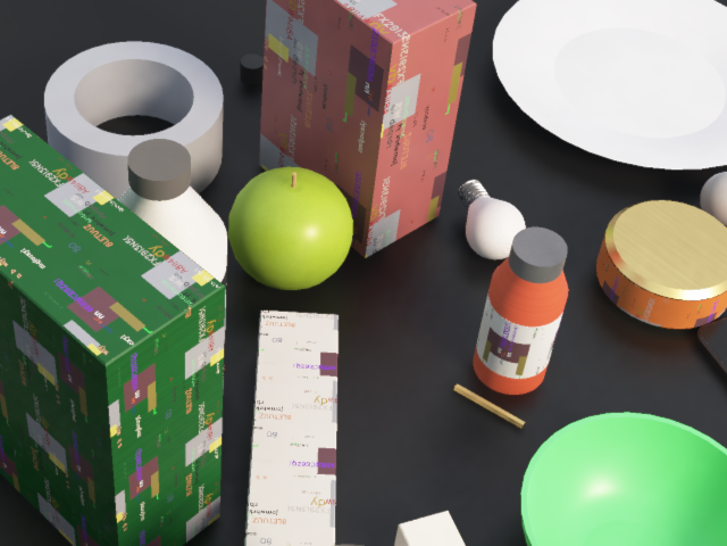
Guess how far the surface at (117,374) is from the lens. (in cm)
=> 57.6 centimeters.
Depth estimate for the box at (68,339), please. (in cm)
=> 57.9 centimeters.
Check if the surface at (699,543) is closer to camera than the bulb at (489,222).
=> Yes.
